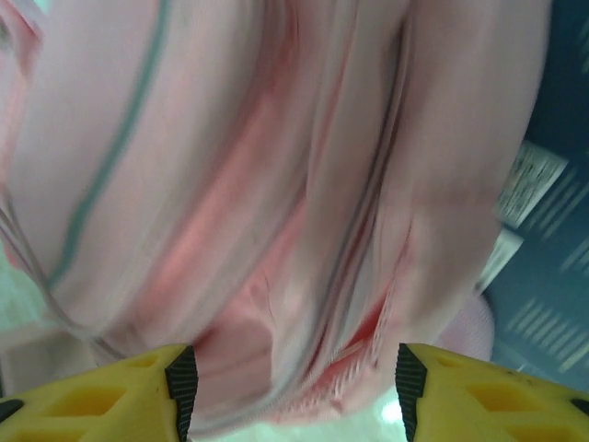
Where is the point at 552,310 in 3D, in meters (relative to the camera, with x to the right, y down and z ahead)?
(0.099, 0.033, 0.138)

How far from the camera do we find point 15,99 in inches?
8.40

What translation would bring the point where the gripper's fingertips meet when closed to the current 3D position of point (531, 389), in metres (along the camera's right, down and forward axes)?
(0.043, -0.005, -0.027)

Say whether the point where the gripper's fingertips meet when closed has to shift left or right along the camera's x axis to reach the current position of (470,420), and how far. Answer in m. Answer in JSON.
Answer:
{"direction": "right", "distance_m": 0.028}

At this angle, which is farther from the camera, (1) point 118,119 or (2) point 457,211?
(1) point 118,119

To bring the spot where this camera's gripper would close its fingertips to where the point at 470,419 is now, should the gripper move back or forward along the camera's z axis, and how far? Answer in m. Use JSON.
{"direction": "back", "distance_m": 0.035}

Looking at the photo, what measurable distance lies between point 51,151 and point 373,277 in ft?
0.577

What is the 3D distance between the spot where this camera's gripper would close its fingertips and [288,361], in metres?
0.062

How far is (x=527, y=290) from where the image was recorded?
141mm

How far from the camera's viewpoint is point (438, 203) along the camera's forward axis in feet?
0.435

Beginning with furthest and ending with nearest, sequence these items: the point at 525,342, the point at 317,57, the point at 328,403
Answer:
the point at 328,403 → the point at 525,342 → the point at 317,57

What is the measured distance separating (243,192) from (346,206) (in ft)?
0.140

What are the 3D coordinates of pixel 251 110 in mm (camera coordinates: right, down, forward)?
(-16, -44, 138)

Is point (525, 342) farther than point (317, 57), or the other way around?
point (525, 342)

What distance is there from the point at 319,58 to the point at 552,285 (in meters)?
0.121

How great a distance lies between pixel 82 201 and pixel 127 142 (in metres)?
0.045

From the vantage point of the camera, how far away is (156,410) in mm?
71

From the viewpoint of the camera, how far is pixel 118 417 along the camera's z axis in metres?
0.059

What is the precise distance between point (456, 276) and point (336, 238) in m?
0.050

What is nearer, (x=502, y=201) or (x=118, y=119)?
(x=502, y=201)

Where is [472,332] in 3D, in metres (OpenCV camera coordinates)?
(0.077, 0.047, 0.156)

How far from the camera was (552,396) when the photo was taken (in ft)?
0.208

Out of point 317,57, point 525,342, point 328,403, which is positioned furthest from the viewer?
point 328,403

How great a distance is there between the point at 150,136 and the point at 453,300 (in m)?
0.143

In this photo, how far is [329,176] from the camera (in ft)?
0.426

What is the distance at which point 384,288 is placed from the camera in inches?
5.70

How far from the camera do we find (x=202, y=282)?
0.163m
